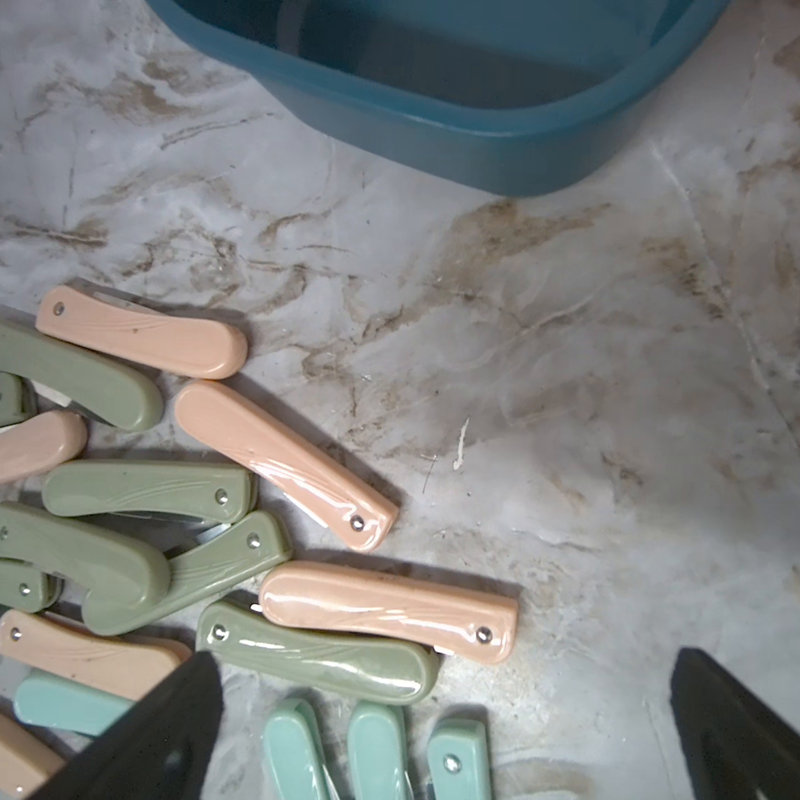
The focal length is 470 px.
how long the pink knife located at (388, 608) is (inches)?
3.8 in
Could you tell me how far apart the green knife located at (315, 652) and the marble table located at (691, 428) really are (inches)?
6.1 in
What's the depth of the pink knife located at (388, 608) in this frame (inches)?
6.6 in
